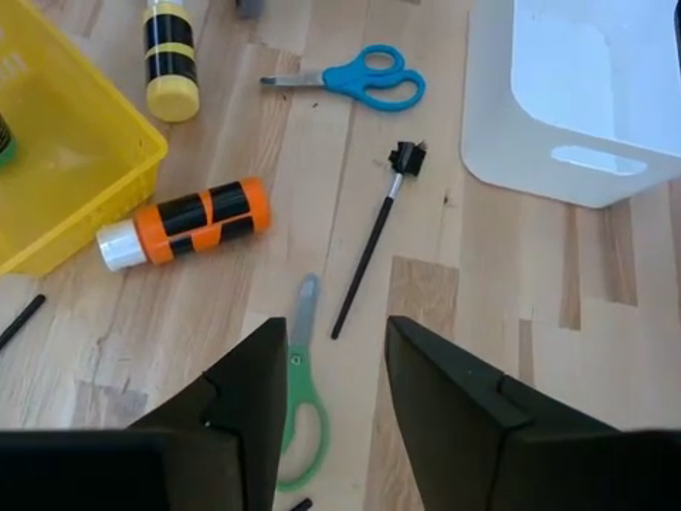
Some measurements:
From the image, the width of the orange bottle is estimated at 3.0 centimeters.
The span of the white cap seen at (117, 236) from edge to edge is 2.2 centimeters.
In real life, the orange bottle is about 9.7 centimeters long.
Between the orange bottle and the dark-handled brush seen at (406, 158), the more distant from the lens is the dark-handled brush.
